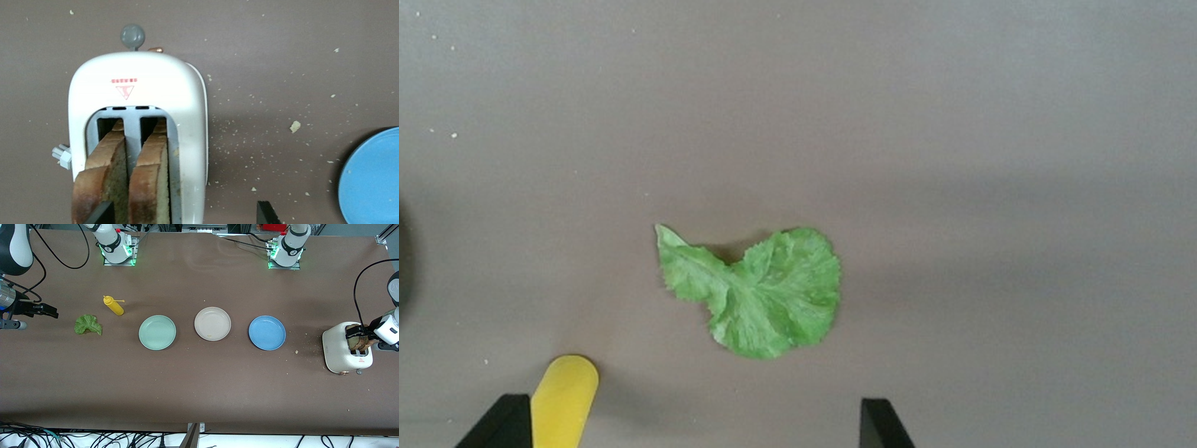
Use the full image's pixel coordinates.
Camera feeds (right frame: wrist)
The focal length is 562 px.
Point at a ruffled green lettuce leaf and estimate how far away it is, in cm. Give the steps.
Position in the image: (764, 289)
Endpoints: (672, 290), (839, 294)
Apparent size = √((839 − 672)² + (294 − 290)²) = 167 px
Real size ≈ 14.5 cm
Distance from the camera = focal length × real size / apparent size = 562 × 14.5 / 167 = 48.8 cm
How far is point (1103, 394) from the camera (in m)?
0.52
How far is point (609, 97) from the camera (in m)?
0.45
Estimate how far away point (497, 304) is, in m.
0.49
